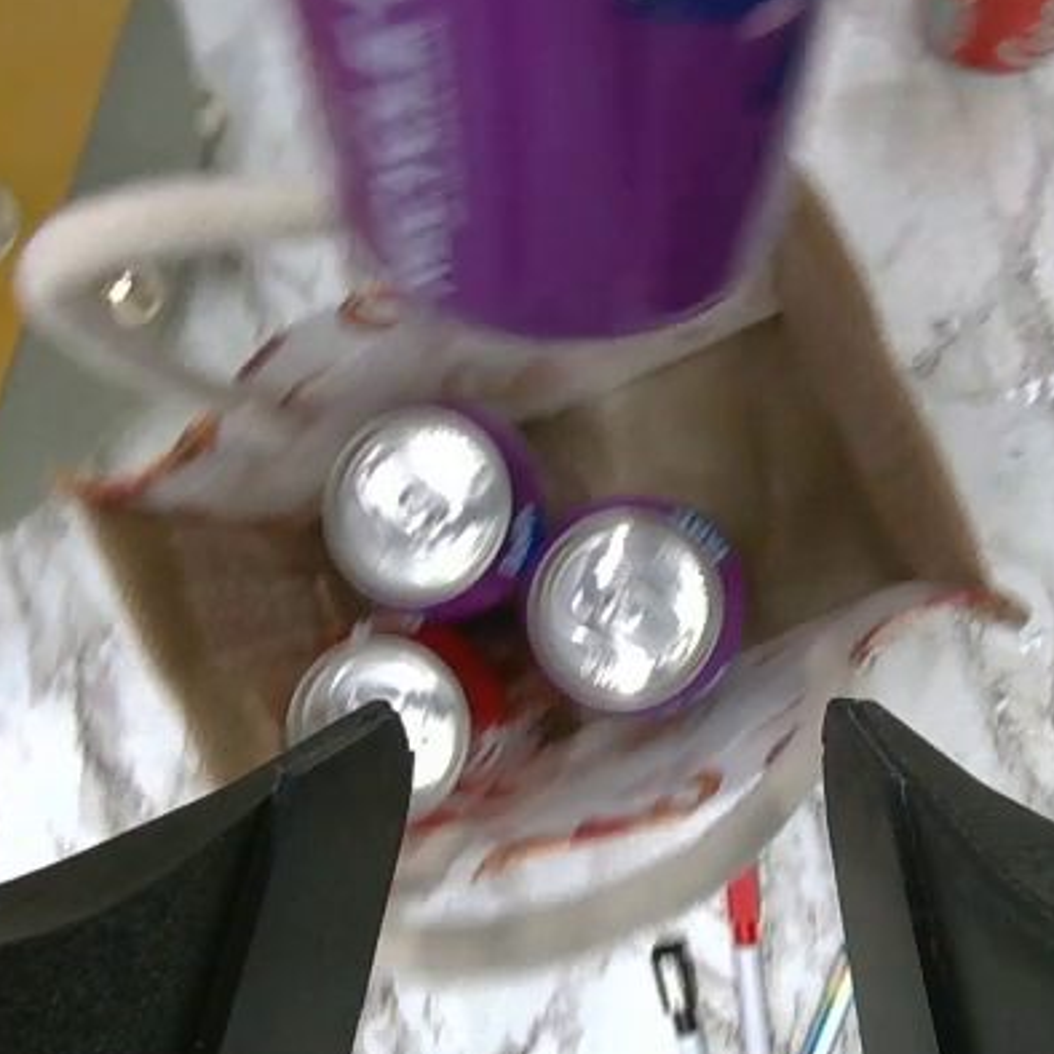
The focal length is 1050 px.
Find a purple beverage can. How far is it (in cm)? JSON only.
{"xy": [557, 113], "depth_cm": 10.3}
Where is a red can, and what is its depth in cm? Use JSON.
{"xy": [1004, 4], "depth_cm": 33.8}
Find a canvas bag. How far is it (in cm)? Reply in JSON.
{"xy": [766, 413], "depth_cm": 40.1}
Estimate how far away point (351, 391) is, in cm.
31.0
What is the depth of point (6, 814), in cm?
43.4
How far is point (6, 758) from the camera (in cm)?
43.4
